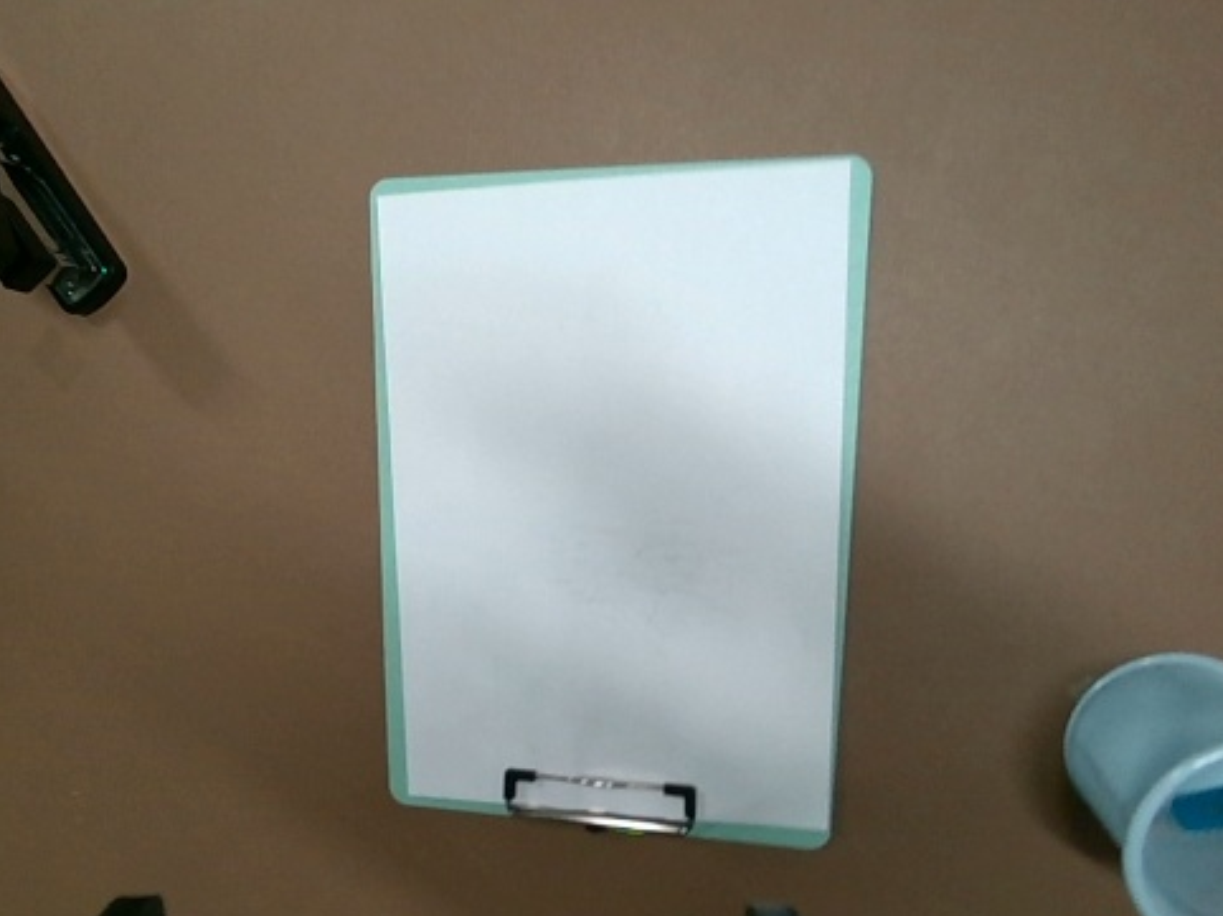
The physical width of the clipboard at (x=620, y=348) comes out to 22.1cm.
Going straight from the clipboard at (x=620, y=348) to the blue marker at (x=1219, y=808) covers 29.9cm.
